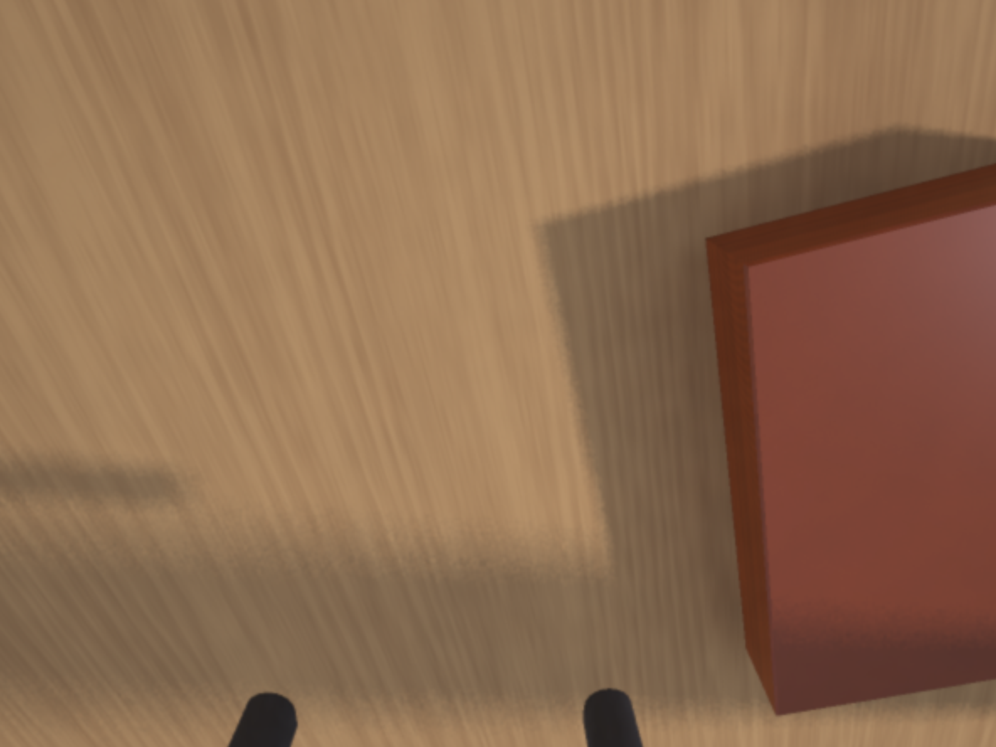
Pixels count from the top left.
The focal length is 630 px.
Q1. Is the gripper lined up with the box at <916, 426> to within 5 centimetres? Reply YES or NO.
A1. NO

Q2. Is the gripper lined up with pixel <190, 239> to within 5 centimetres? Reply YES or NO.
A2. NO

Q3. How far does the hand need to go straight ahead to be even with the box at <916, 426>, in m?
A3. About 0.048 metres

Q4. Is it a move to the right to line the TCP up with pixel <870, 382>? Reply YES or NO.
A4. YES

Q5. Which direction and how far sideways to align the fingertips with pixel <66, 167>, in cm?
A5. Left 9.6 centimetres

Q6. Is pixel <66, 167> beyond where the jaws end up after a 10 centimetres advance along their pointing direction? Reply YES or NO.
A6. NO

